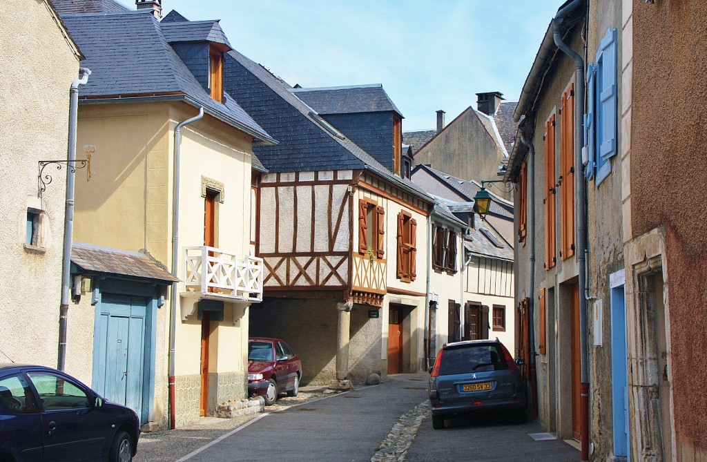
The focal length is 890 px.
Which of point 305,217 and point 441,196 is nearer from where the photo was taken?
point 305,217

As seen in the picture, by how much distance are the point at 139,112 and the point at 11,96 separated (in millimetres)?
4561

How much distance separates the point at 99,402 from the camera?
954 cm

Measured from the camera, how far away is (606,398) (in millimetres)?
8656

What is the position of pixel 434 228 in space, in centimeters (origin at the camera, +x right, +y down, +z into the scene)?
(288, -7, 3162)

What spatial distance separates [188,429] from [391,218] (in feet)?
42.5

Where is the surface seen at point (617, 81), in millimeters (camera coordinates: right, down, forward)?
(2382, -1345, 8031)

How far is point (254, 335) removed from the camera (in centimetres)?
2644

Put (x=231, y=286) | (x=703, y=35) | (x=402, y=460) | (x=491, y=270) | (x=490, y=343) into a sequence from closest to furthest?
(x=703, y=35)
(x=402, y=460)
(x=490, y=343)
(x=231, y=286)
(x=491, y=270)

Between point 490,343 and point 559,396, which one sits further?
point 490,343

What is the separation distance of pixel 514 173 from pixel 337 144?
5581mm

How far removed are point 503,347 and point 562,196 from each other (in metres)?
3.68

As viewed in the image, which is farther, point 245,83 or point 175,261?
point 245,83

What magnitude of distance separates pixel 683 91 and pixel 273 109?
19855 mm

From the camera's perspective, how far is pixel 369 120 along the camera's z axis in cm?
2800

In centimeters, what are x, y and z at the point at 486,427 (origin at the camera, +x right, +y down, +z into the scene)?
(214, 317, 1432)

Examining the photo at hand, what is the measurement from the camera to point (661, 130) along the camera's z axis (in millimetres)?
6449

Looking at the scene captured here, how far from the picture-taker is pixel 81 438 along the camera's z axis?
895 cm

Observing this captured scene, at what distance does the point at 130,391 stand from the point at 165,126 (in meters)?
4.72

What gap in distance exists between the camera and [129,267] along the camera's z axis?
14383mm

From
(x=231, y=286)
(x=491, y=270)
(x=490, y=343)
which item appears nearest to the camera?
(x=490, y=343)

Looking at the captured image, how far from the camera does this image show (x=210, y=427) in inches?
614

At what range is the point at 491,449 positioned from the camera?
37.7 feet
